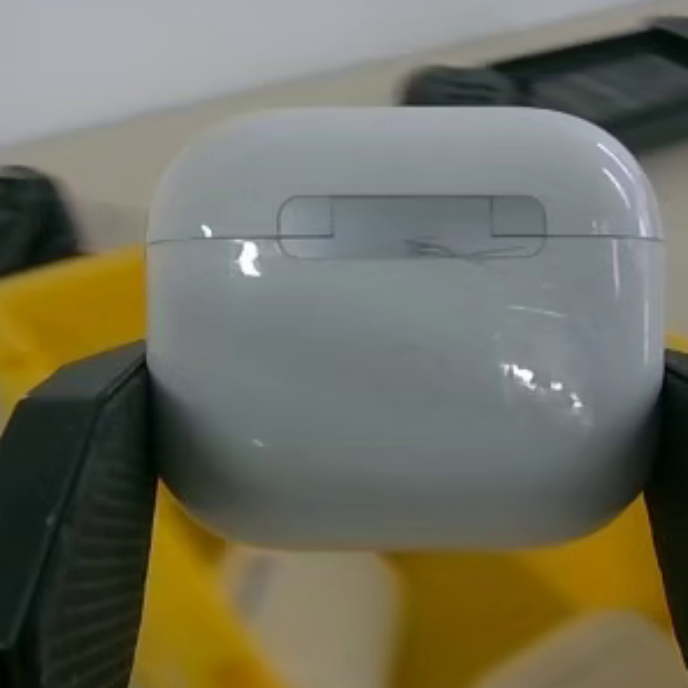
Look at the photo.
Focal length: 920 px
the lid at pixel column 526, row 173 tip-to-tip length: 1.9 inches
